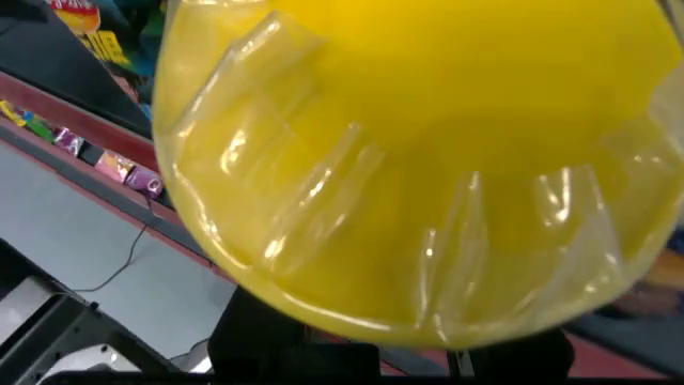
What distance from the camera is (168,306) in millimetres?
1213

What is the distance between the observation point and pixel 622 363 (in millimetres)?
231

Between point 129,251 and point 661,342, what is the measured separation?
1.461 meters

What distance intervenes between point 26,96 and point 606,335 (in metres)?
0.652

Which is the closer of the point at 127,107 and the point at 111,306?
the point at 127,107

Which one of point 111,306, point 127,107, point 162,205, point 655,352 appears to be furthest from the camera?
point 111,306

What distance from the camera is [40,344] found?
16.85 inches

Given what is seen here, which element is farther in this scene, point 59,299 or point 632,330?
point 59,299

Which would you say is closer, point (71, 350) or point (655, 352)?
point (655, 352)

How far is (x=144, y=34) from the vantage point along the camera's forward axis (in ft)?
0.702

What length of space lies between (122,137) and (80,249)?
4.025 ft

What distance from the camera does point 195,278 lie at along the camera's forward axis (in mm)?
1232

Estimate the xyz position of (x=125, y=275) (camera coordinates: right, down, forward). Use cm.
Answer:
(-78.4, 30.1, 127.7)

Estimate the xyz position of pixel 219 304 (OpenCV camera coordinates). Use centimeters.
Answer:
(-41.1, 38.0, 119.4)

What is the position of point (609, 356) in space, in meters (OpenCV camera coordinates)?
(0.179, 0.109, 0.233)

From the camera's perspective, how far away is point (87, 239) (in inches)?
52.55

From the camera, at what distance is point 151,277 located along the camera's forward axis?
1.261 meters

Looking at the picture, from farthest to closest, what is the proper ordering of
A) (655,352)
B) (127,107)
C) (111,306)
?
(111,306)
(127,107)
(655,352)

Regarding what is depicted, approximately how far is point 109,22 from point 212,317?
1145mm

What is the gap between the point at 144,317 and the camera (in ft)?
3.954

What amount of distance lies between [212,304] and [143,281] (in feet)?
0.930

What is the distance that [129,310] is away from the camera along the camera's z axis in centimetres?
121.9
